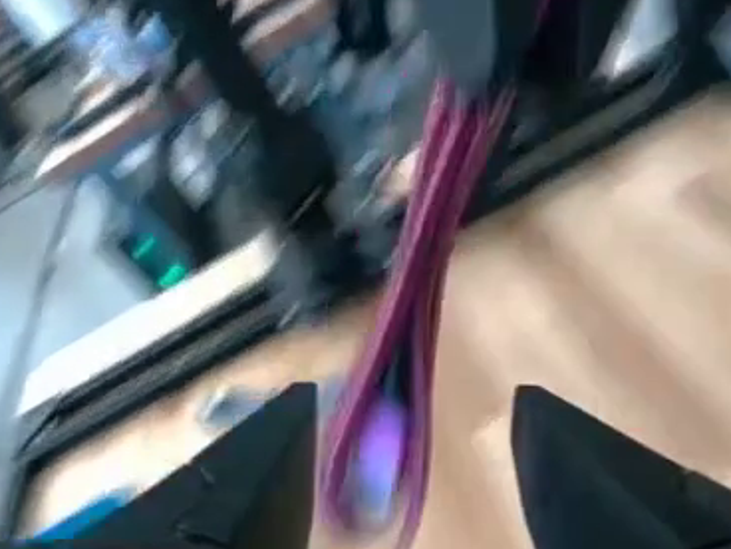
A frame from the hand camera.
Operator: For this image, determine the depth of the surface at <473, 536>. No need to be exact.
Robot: 36 cm
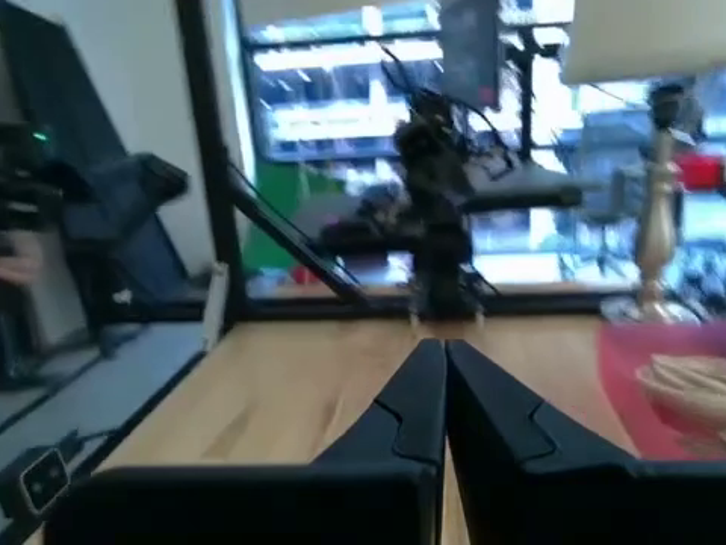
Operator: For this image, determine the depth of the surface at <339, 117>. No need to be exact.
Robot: 354 cm
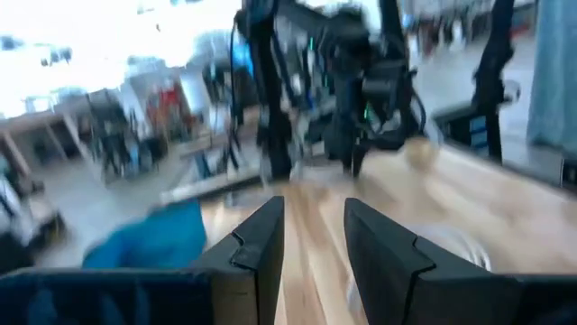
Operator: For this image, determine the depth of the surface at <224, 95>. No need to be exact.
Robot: 211 cm
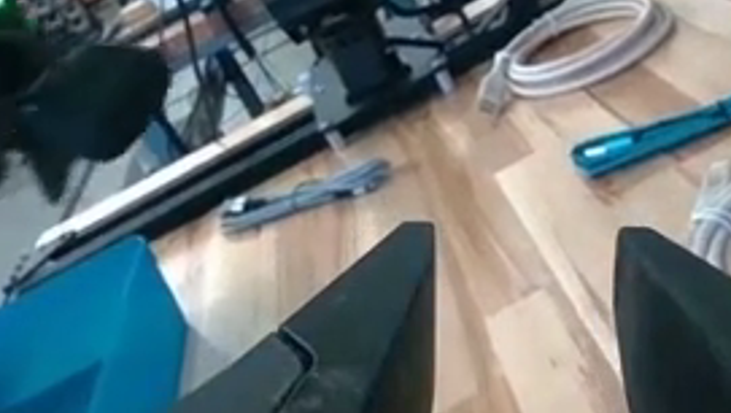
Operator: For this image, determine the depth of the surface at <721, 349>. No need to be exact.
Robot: 7 cm
